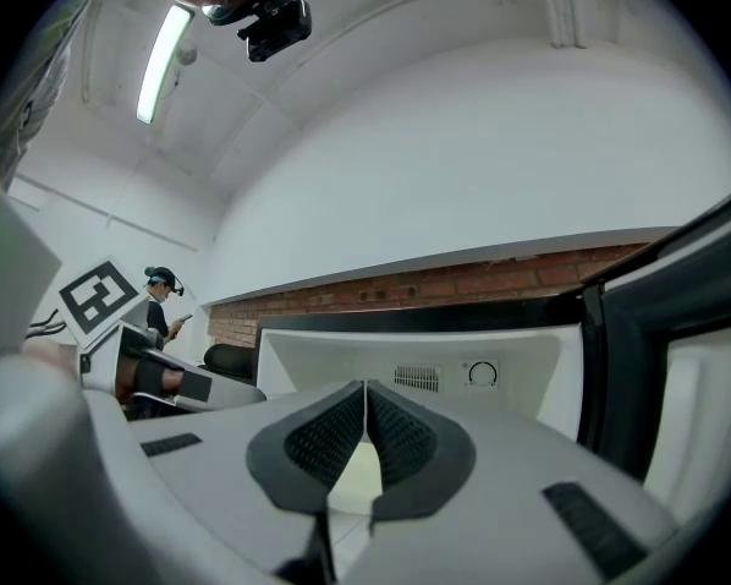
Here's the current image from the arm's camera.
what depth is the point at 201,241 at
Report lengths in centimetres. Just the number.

192.1

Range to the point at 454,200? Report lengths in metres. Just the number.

0.450

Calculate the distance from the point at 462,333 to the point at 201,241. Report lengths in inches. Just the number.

116.5

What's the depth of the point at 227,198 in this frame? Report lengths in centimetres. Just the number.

223.6

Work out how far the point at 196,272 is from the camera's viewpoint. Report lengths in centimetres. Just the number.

184.9

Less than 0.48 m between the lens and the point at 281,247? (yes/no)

no

